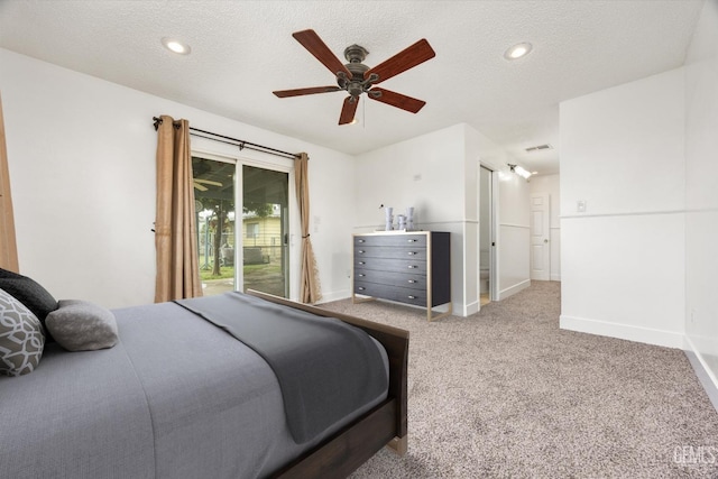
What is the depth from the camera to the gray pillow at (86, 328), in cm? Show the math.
Edge pixels: (45, 326), (117, 326)
Physical size parallel to the image plane ≈ 29.1 cm
Apparent size = 117 - 45 = 72 px
Focal length ≈ 280 px
Distance = focal length · physical size / apparent size = 280 · 29.1 / 72 = 113.2 cm
